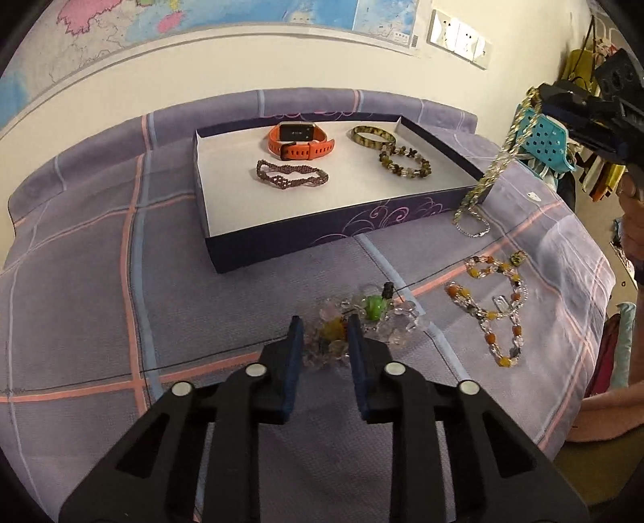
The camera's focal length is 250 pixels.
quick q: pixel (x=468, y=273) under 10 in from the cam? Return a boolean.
True
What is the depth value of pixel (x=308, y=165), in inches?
9 in
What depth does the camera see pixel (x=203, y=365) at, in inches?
4 in
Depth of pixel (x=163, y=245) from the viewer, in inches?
6 in
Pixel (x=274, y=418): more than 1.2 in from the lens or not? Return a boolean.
True
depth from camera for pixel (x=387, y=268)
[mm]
168 mm
